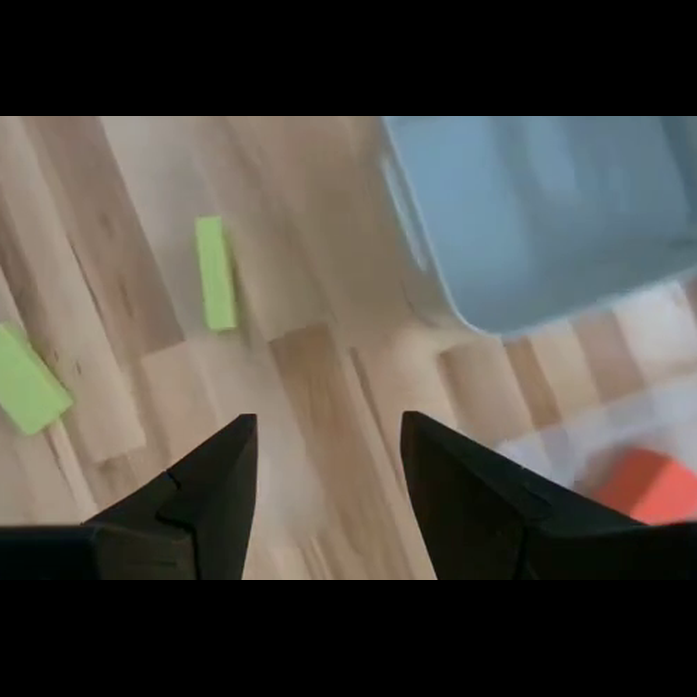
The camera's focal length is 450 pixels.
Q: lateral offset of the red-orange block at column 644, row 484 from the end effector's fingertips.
Just about 18.7 cm right.

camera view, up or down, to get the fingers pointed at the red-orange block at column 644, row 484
Down, as the camera sees it.

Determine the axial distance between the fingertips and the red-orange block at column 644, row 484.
11.4 cm in the pointing direction.

